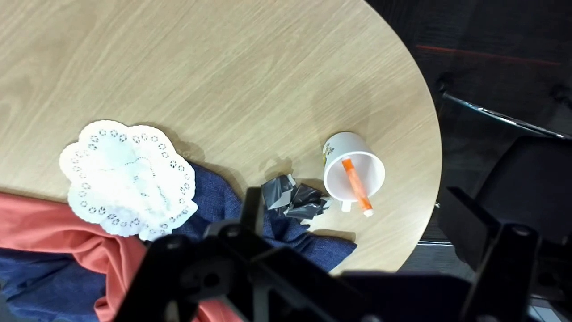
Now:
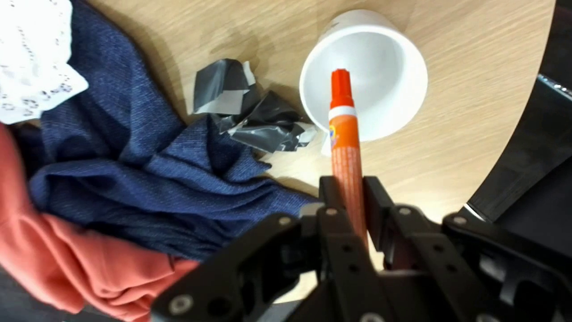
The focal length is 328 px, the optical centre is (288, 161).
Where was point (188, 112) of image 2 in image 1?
hidden
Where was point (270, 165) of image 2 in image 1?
[309, 225]
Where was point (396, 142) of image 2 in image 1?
[379, 193]
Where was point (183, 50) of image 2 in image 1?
[249, 174]
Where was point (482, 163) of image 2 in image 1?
[431, 192]
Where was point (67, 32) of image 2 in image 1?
[191, 184]
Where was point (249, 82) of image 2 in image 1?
[292, 184]
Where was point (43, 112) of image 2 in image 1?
[172, 230]
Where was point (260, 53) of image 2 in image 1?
[293, 166]
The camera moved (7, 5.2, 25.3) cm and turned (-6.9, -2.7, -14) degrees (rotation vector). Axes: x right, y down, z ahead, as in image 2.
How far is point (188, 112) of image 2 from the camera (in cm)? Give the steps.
In image 1: hidden, so can't triangulate
Estimated depth ≈ 37.7 cm
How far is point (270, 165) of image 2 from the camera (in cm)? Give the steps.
In image 1: (309, 225)
Lens distortion: small
Without the rotation = (309, 225) rotated by (6.9, 2.7, 14) degrees = (313, 190)
Parallax in x = 313 − 270 = 43 px
Pixels from centre = 313 − 288 = 25 px
Depth = (focal length × move right − pixels from centre × move ahead) ÷ parallax = (328 × 7 − 25 × 25.3) ÷ 43 = (2296 − 632.5) ÷ 43 = 1663.5 ÷ 43 = 38.7 cm
